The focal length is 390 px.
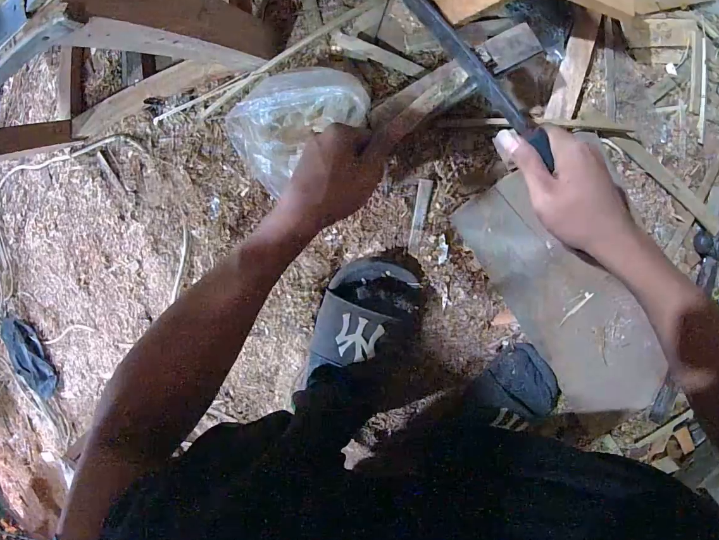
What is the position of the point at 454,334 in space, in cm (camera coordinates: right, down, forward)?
(12.0, 8.3, 48.4)

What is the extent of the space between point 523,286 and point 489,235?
0.075 metres

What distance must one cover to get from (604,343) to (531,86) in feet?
1.099

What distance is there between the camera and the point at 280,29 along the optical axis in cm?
40.0

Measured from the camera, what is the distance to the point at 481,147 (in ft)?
1.328

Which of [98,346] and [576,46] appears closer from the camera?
[576,46]

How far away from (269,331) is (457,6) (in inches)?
18.43

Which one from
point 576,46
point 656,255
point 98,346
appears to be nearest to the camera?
point 656,255

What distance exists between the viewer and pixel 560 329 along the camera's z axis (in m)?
0.428

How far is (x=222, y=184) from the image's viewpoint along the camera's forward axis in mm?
454

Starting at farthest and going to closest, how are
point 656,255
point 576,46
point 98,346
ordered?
point 98,346 → point 576,46 → point 656,255

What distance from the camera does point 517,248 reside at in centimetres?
41.3

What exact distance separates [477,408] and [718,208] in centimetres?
45.1

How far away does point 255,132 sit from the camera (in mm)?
404

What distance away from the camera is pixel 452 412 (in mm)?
511

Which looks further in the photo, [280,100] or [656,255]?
[280,100]

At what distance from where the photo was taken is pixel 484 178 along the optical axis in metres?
0.411

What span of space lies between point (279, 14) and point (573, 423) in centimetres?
68.9

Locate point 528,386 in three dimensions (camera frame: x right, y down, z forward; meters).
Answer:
(0.217, 0.155, 0.457)

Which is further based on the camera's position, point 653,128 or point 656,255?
point 653,128

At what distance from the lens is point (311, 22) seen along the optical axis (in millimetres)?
397

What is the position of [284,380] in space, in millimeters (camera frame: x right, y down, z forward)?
(-116, 166, 567)

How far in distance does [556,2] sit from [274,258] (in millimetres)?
402
